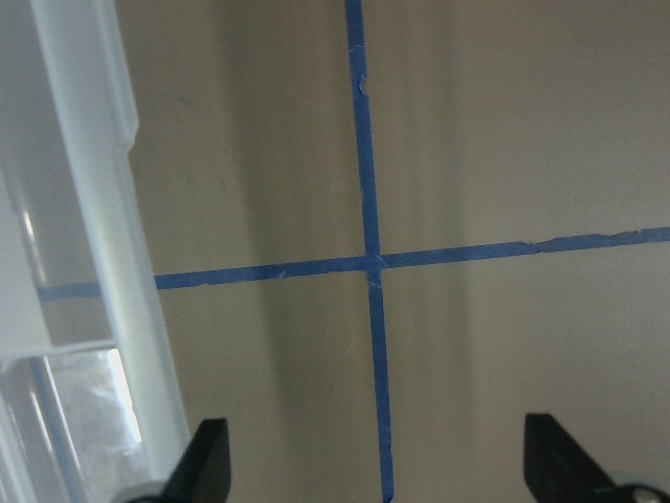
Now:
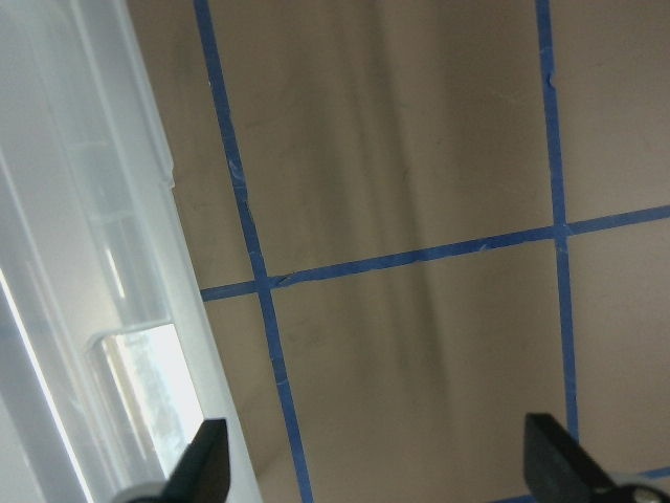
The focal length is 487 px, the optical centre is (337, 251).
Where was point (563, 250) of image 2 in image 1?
[377, 285]
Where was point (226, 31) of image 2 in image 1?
out of view
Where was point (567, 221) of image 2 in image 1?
[381, 252]
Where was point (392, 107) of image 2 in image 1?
[168, 102]
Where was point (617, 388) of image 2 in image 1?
[438, 441]
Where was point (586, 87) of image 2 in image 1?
[406, 97]
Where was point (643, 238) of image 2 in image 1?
[470, 278]
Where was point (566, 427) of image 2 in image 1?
[380, 478]
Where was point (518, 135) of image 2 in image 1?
[323, 148]
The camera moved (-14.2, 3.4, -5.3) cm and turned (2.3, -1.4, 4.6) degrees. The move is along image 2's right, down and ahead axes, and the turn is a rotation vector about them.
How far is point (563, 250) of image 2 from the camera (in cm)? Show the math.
Same point in image 1: (377, 285)
Lens distortion: small
Corrected for the turn = (377, 285) rotated by (-2.3, 1.4, -4.6) degrees = (393, 301)
Parallax in x = 393 - 563 = -170 px
Pixels from centre = 393 - 337 = 56 px
Depth = (focal length * move right - pixels from centre * move ahead) / parallax = (487 * (-14.2) - 56 * (-5.3)) / (-170) = (-6915.4 - (-296.8)) / (-170) = -6618.6 / (-170) = 38.9 cm
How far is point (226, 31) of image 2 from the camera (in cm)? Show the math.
Same point in image 1: out of view, so can't triangulate
Depth: about 33.8 cm
